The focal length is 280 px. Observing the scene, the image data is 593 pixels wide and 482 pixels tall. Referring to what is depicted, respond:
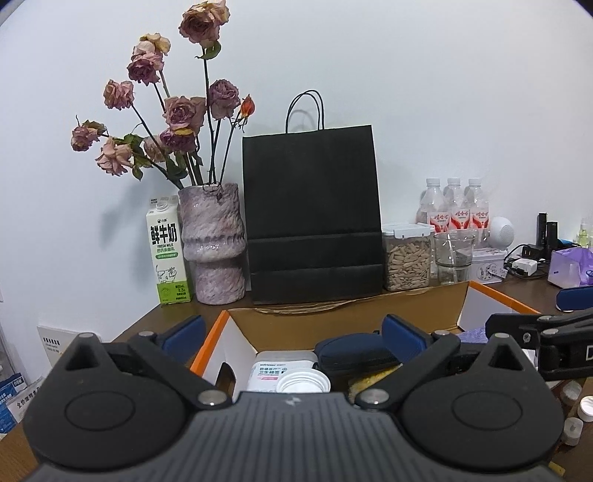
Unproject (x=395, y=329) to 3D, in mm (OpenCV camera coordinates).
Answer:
(49, 39, 124)

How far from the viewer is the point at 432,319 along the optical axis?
33.6 cm

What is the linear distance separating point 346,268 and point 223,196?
0.905 feet

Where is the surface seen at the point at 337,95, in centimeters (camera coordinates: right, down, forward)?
(10.1, -36.0, 57.9)

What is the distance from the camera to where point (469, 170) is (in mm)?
590

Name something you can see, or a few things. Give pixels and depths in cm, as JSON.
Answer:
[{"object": "white cap", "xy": [302, 384], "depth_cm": 19.6}, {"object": "dark blue pouch", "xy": [348, 350], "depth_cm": 20.9}, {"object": "black paper bag", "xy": [313, 218], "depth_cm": 52.1}, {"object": "white swab tub", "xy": [269, 372], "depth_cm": 23.5}, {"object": "open cardboard box", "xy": [345, 320], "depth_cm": 33.2}, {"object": "milk carton", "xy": [169, 252], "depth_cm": 55.8}]

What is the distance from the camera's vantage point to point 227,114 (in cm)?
44.1

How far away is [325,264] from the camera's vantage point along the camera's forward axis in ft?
1.732

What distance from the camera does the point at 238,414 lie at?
0.053m

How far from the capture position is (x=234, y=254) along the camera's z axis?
540mm

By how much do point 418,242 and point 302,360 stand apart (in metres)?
0.378

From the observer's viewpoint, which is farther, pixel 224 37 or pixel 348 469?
pixel 224 37

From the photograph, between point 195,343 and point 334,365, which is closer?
point 195,343

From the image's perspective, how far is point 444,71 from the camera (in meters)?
0.547

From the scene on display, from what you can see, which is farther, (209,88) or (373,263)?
(373,263)

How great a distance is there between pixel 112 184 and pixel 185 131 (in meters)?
0.402

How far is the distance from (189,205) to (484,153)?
2.410 ft

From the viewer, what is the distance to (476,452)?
0.034m
